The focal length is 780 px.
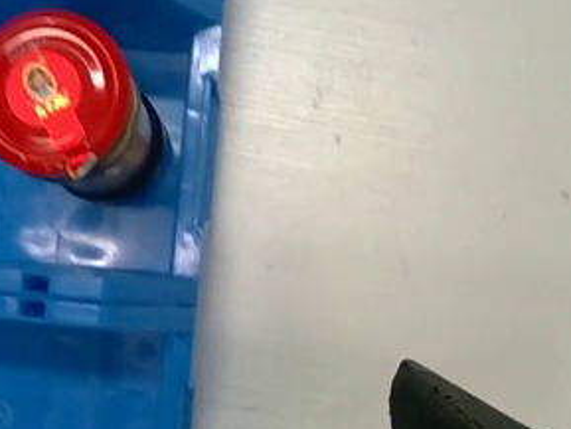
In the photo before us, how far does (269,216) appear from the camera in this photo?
44.1 cm

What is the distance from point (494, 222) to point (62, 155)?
25.0 cm

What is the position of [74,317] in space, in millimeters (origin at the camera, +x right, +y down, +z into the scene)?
(-91, 44, 323)

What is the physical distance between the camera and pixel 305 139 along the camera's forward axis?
446mm

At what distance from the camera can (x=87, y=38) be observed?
12.09 inches

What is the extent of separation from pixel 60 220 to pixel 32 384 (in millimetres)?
96

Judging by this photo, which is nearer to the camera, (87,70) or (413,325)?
(87,70)

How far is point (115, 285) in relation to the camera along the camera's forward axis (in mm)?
334

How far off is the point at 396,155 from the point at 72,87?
20.4 cm

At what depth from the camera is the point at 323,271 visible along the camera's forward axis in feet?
1.442

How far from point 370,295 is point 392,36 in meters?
0.145

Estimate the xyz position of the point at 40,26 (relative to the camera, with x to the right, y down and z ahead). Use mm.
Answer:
(-97, -75, 306)

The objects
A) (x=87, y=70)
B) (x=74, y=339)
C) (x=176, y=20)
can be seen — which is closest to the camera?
(x=87, y=70)

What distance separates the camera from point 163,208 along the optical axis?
17.22 inches

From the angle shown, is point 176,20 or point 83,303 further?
point 176,20

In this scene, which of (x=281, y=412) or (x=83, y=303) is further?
(x=281, y=412)

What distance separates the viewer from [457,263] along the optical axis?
442 mm

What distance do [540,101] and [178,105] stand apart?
19.9 cm

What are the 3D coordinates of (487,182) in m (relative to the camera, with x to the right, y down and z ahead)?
(0.110, -0.016, 0.446)

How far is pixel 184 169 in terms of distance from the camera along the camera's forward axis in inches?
15.28

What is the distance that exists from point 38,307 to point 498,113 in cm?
27.3

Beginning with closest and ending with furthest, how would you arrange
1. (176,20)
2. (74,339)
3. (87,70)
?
(87,70), (176,20), (74,339)

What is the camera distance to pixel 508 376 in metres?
0.437
